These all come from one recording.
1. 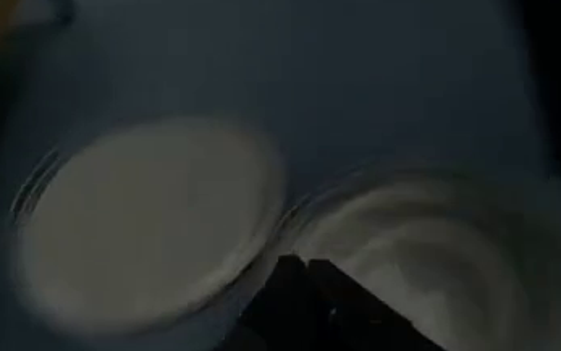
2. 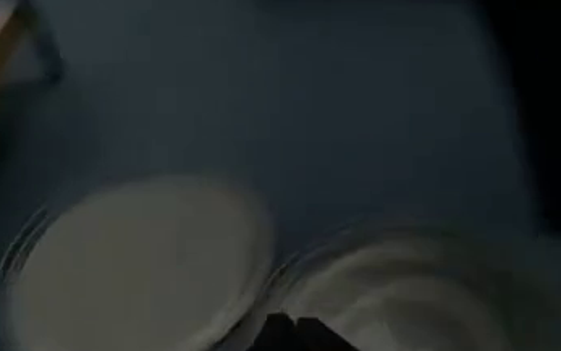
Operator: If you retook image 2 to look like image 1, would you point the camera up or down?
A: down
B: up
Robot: A
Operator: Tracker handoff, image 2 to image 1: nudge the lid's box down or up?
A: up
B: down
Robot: A
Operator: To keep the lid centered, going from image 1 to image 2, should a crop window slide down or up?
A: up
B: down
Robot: B
